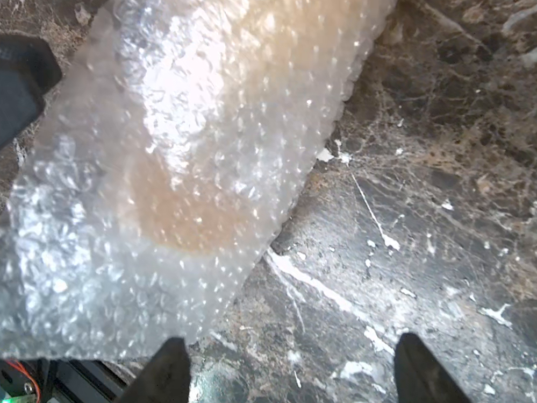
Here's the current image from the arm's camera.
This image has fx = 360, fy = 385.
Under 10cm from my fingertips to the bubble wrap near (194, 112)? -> Yes.
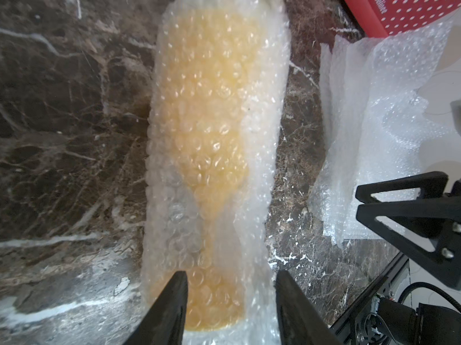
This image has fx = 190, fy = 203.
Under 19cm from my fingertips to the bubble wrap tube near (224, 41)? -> Yes.
